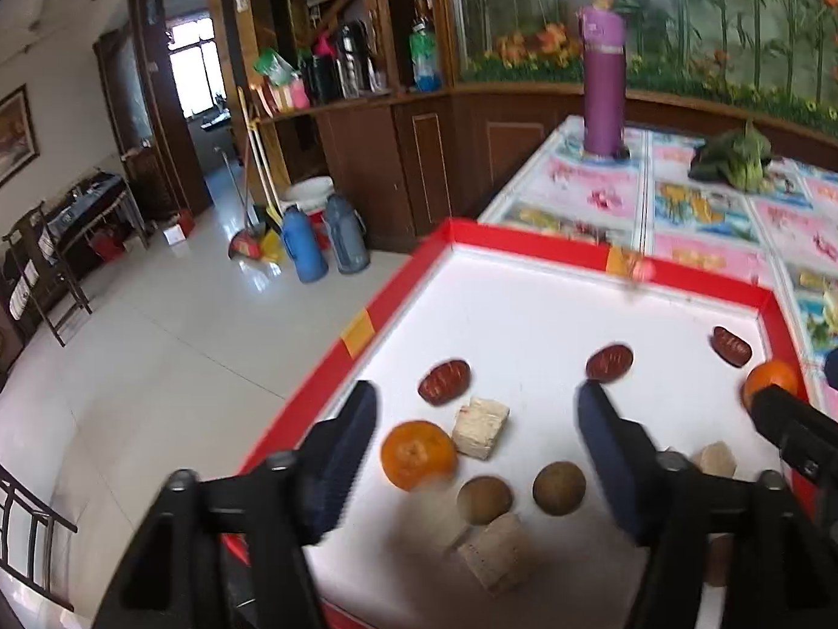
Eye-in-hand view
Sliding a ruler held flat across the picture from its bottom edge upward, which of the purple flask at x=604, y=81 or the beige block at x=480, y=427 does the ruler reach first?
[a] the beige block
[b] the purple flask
[a]

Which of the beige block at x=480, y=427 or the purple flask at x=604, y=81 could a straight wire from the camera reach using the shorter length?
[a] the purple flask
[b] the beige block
[b]

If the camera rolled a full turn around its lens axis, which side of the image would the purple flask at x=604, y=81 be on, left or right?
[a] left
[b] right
[b]

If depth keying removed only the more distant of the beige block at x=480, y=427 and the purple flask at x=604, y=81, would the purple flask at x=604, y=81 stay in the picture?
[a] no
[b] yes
[a]

